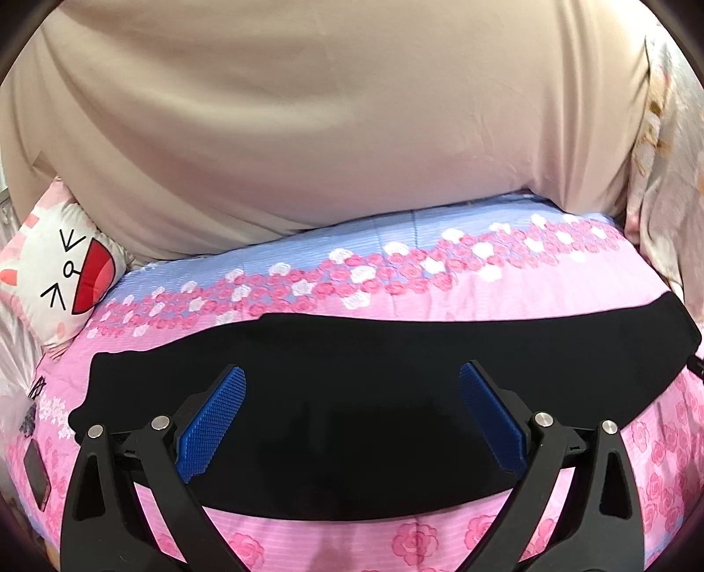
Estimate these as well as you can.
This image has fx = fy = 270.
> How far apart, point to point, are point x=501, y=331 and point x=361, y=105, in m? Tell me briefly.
The actual distance between point x=501, y=331 and point x=361, y=105 is close to 0.311 meters.
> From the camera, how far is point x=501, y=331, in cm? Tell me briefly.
Along the camera's viewing axis, point x=501, y=331 is 25.4 centimeters out.
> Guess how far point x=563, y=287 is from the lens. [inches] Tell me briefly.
Point x=563, y=287 is at a depth of 11.6 inches.
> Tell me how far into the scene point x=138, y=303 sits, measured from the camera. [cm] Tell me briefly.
Measured from the camera, point x=138, y=303 is 44.1 centimeters away.
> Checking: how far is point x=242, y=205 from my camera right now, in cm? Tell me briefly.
Measured from the camera, point x=242, y=205 is 41.4 centimeters away.
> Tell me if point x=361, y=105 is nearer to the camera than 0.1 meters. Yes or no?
No
